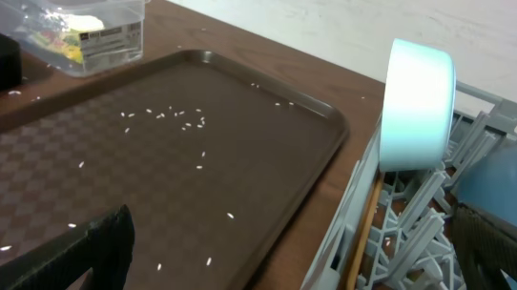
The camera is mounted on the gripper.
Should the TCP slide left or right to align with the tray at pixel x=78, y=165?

left

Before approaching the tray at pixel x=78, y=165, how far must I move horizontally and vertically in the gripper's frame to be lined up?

left by 8.1 in, then down by 3.6 in

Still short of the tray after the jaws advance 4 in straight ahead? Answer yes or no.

yes

